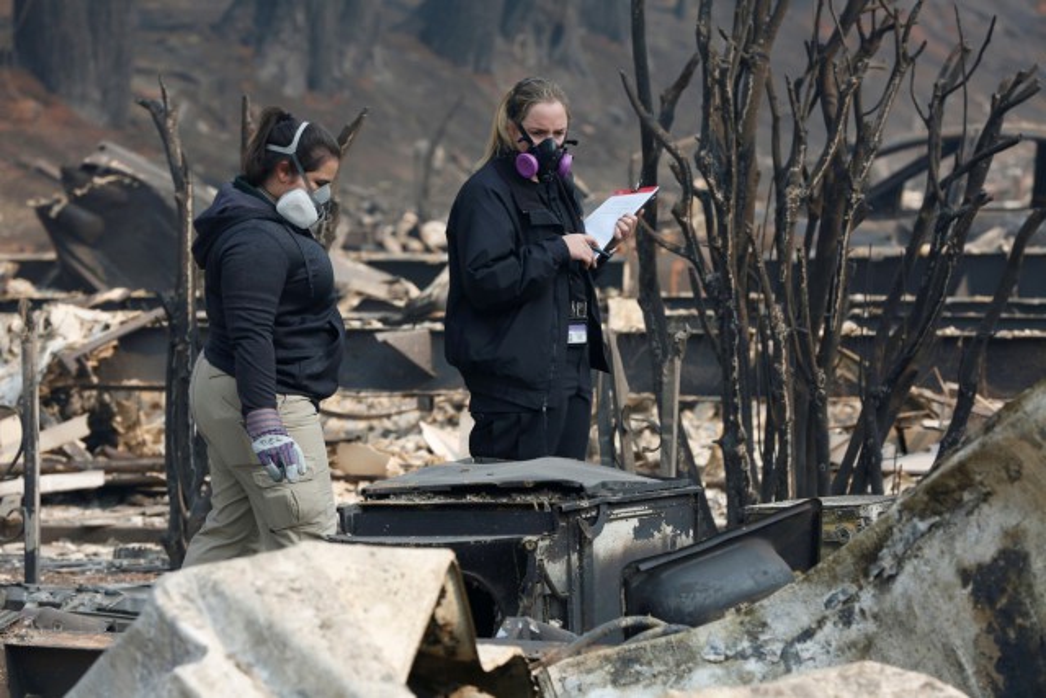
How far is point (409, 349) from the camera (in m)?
19.101
